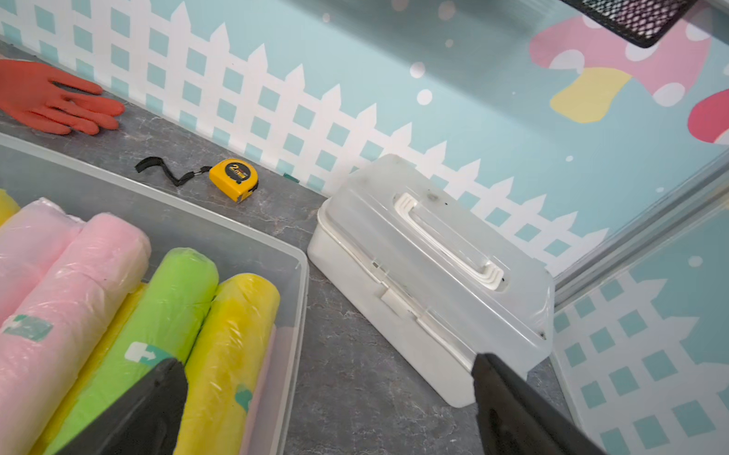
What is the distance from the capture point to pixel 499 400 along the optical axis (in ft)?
0.30

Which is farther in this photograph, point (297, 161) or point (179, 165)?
point (297, 161)

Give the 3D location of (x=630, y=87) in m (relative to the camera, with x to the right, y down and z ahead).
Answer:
(0.347, -0.175, 0.448)

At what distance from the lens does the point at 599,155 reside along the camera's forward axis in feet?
1.66

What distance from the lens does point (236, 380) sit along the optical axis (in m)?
0.20

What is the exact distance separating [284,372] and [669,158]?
0.60 metres

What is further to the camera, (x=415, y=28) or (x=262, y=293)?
(x=415, y=28)

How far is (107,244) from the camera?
0.20 metres

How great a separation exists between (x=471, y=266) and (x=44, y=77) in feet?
1.97

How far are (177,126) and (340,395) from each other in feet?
1.42

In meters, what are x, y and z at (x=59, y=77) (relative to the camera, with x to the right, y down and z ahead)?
(-0.435, -0.199, 0.377)

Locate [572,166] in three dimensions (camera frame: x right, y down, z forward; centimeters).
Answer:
(31.5, -9.0, 51.9)

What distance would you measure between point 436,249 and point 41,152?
36.7 centimetres

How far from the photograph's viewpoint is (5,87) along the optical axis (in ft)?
1.08

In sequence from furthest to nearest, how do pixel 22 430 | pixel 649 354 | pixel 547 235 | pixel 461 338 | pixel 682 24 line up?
pixel 547 235, pixel 649 354, pixel 682 24, pixel 461 338, pixel 22 430

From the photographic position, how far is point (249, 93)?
467mm

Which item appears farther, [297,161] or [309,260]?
[297,161]

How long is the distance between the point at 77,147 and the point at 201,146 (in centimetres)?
15.4

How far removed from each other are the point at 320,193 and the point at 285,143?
10.7 cm

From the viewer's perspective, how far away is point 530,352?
31.6cm

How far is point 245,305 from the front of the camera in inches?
9.05

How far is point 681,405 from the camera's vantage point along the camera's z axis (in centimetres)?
45.1

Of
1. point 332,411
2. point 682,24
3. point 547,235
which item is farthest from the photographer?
point 547,235
